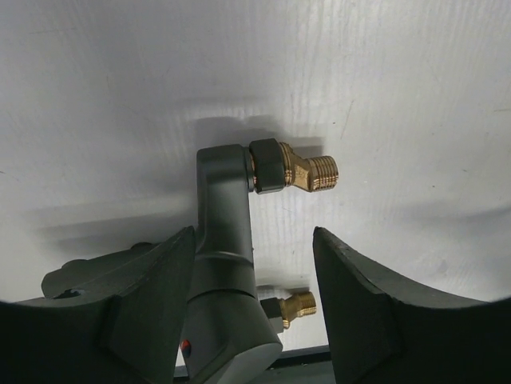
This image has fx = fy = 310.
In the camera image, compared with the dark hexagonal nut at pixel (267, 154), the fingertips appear lower.
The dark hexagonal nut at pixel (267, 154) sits 0.161 m from the camera.
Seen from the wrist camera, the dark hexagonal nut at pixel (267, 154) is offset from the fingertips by 0.006 m to the right.
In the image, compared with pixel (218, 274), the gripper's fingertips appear higher.
